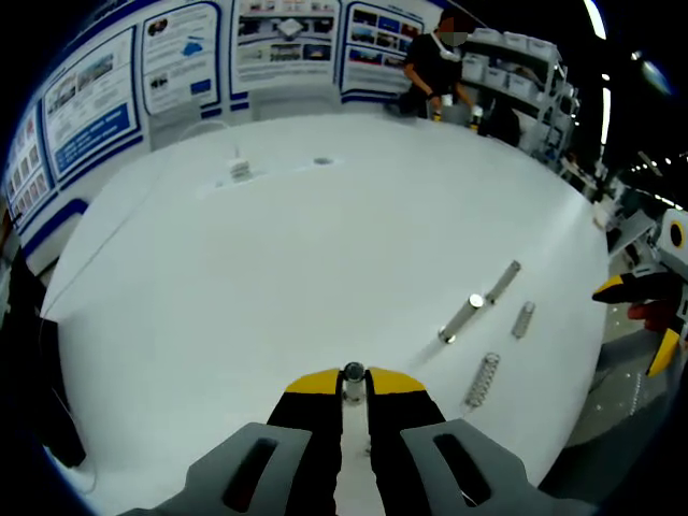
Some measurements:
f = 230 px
The z-distance from the camera to the surface at <192, 117> is 114.3 centimetres.
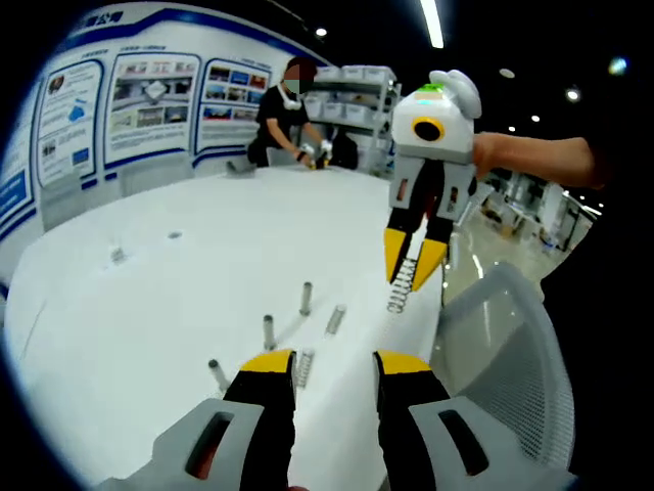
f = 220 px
The z-distance from the camera to the surface at <460, 384> is 22.6 centimetres.
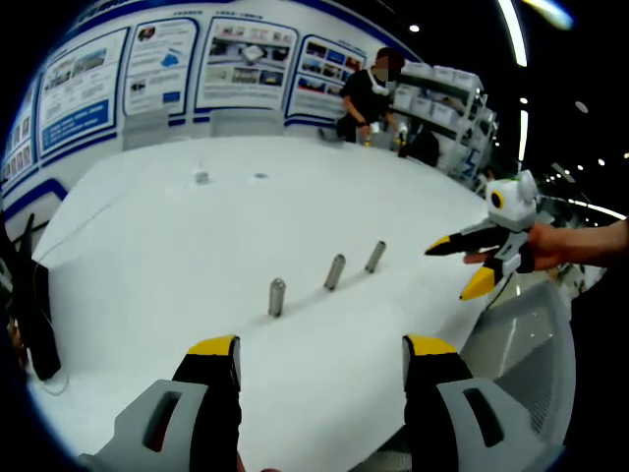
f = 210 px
The z-distance from the camera to the surface at <334, 160> is 83.8 centimetres.
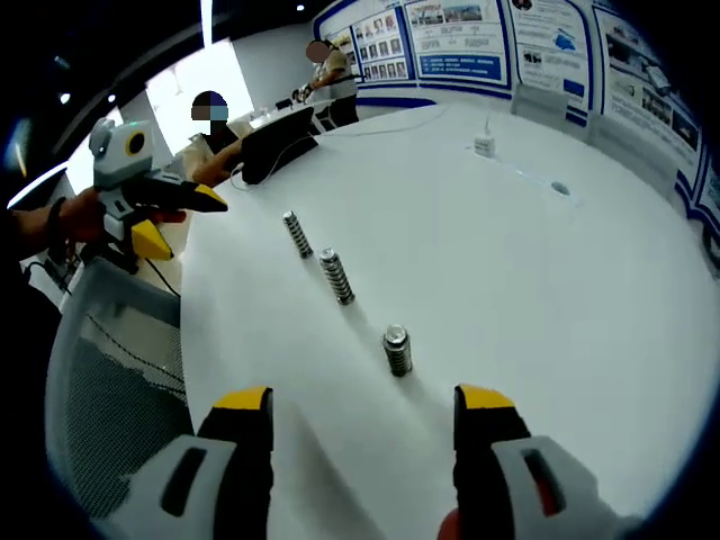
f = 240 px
The z-distance from the camera to the surface at <476, 212> is 26.9 centimetres.
